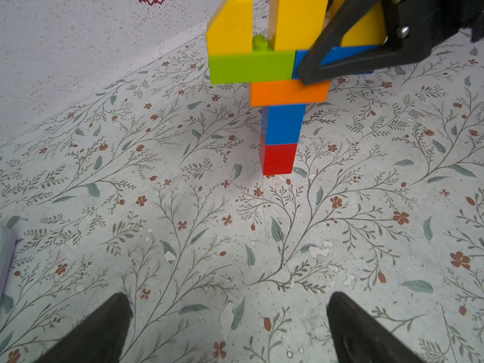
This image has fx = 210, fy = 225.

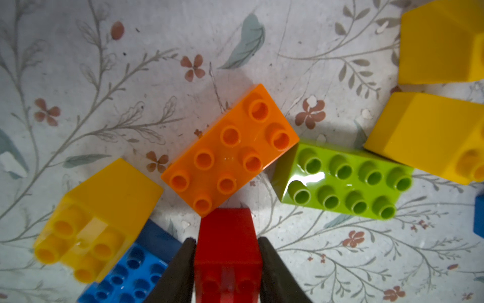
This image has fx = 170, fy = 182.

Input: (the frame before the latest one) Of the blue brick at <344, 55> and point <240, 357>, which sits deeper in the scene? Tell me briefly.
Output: Point <240, 357>, it's more distant.
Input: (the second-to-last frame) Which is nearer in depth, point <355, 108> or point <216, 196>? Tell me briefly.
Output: The nearer one is point <216, 196>.
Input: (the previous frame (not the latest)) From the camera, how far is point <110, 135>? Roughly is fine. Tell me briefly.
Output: 39 cm.
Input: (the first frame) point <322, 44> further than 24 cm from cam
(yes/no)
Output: no
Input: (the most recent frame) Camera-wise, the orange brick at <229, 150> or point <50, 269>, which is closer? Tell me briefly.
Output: The closer one is the orange brick at <229, 150>.
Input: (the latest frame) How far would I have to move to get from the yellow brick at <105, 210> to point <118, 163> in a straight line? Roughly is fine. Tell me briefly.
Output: That's roughly 3 cm.
